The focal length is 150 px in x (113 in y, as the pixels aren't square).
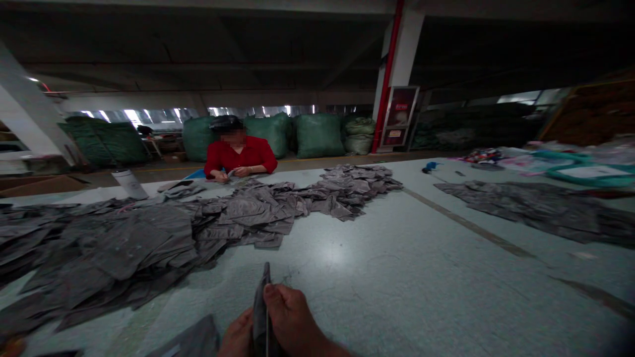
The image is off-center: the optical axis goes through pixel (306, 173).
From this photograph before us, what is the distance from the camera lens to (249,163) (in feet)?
3.888

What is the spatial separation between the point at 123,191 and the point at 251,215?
91.6cm

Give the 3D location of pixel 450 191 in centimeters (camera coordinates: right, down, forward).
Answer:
(76.6, 12.7, 80.9)

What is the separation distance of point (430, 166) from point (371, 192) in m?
0.754

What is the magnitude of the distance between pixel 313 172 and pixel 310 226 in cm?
66.4

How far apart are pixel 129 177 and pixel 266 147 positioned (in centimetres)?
81.2

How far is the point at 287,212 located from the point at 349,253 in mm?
286

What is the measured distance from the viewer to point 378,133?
4649mm

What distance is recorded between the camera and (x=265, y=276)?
252 millimetres

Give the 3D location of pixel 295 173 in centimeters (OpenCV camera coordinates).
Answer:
(-9.0, -0.2, 116.7)

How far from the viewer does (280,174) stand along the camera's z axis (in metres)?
1.155

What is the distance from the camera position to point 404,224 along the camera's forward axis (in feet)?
1.854

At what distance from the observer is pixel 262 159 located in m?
1.163

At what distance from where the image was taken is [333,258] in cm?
42.6

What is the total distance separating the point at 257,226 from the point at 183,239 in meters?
0.205

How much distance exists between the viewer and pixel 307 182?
3.280 ft

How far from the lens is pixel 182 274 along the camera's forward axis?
0.381 meters

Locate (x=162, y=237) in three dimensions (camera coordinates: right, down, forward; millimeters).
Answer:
(-383, 226, 403)
